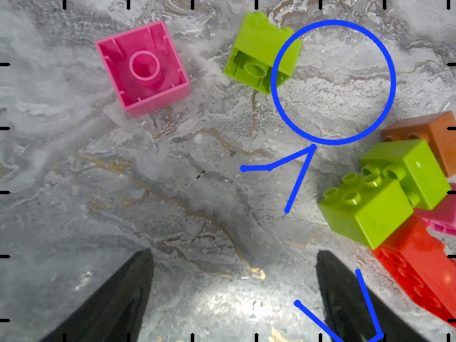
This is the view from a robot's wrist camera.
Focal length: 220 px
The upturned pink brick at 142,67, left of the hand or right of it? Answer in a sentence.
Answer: Measured against the claw, the upturned pink brick at 142,67 lies left.
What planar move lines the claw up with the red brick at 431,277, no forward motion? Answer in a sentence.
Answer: Pointing the fingers straight at the red brick at 431,277 calls for a shift of 10.2 centimetres right and 2.1 centimetres down.
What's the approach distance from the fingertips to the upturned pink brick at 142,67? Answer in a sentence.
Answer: Ignoring sideways offset, the upturned pink brick at 142,67 is ahead of the fingertips along the approach axis by 4.7 centimetres.
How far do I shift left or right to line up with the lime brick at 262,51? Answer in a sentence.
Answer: To be in line with the lime brick at 262,51, the fingertips should slide 1.3 centimetres right.
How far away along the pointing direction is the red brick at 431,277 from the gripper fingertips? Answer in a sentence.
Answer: Along where the gripper points, the separation between its tips and the red brick at 431,277 is 0.8 centimetres.
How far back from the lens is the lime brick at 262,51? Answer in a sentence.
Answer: From the viewpoint of this photo, the lime brick at 262,51 is 10.3 centimetres away.
